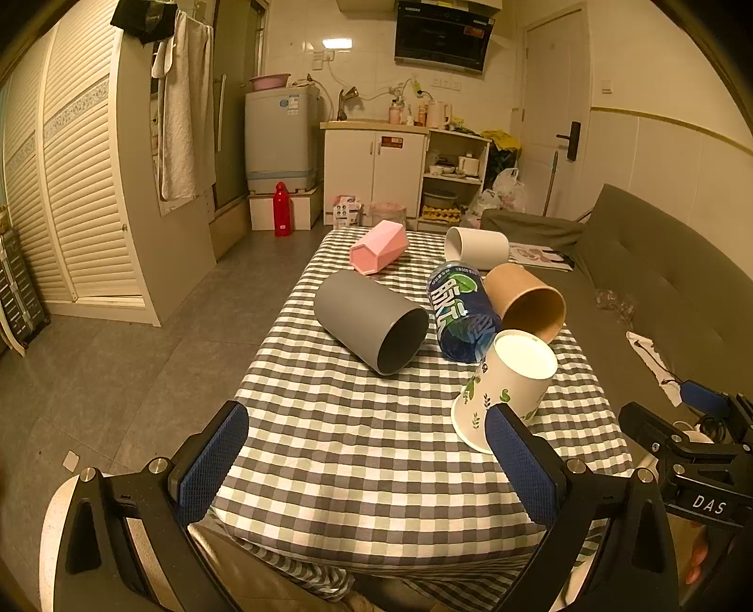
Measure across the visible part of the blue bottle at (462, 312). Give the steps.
Actual size ≈ 5.9 cm
Edges: (434, 319), (492, 306)
Apparent size = sqrt((492 - 434)^2 + (319 - 306)^2) = 59 px
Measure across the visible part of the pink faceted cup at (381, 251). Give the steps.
Actual size ≈ 5.8 cm
Edges: (368, 232), (390, 263)
Apparent size = sqrt((390 - 368)^2 + (263 - 232)^2) = 38 px
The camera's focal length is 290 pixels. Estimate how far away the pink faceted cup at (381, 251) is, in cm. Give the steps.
Depth = focal length * actual size / apparent size = 290 * 5.8 / 38 = 44.3 cm
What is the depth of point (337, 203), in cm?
193.3
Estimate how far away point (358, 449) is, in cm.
20.3
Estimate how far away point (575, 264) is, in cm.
106.4
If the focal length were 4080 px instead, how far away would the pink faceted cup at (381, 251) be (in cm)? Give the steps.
Depth = focal length * actual size / apparent size = 4080 * 5.8 / 38 = 622.7 cm
